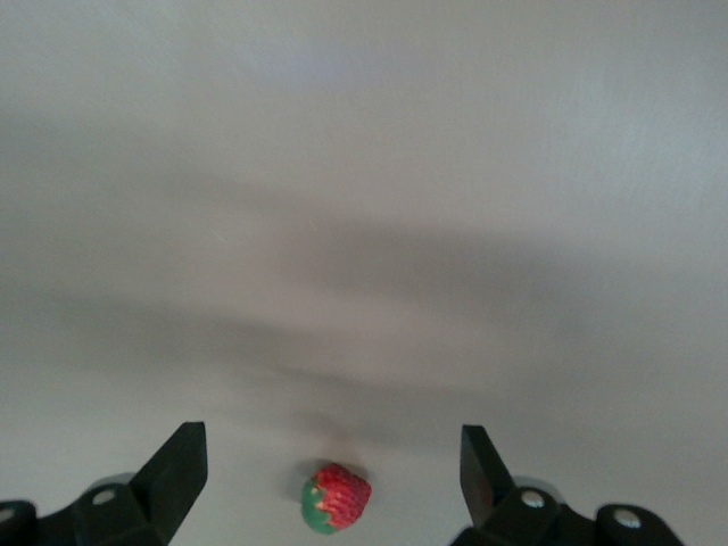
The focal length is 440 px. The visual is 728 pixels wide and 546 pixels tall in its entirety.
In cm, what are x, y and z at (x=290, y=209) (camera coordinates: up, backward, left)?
(2.9, -19.7, 3.4)

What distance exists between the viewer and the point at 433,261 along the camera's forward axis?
0.21 metres

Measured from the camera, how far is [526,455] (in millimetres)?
244

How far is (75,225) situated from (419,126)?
0.520 ft

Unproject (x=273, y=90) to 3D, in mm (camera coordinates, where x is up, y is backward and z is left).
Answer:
(77, -182, 39)

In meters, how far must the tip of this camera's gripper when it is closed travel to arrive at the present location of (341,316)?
0.06

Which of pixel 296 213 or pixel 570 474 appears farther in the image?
pixel 570 474

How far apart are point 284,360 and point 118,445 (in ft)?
0.34

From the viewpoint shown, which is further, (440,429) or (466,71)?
(440,429)

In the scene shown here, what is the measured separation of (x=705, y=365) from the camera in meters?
0.23

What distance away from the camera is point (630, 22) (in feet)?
0.59

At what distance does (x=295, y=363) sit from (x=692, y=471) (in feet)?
0.78

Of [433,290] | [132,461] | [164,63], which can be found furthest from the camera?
[132,461]

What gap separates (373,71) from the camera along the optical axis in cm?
18.2

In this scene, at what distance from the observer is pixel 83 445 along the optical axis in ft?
0.75

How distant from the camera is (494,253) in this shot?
0.21 meters

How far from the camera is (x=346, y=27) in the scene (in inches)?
6.95

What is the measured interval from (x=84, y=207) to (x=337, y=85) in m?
0.12

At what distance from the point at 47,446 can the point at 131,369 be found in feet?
0.22

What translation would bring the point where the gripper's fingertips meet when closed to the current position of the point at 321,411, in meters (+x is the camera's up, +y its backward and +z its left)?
(-0.011, -0.066, 0.013)

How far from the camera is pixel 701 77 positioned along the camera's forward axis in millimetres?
189

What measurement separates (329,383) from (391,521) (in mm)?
98

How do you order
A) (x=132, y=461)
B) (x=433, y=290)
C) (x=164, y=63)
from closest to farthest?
(x=164, y=63) → (x=433, y=290) → (x=132, y=461)

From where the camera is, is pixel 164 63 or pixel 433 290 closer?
pixel 164 63

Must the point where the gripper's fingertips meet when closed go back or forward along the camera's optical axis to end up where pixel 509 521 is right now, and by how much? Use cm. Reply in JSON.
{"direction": "back", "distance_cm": 6.7}

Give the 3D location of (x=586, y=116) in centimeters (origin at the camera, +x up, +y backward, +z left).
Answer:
(6.9, -19.1, -9.6)

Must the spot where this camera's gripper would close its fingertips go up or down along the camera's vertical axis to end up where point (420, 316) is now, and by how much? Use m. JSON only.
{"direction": "up", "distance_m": 0.039}
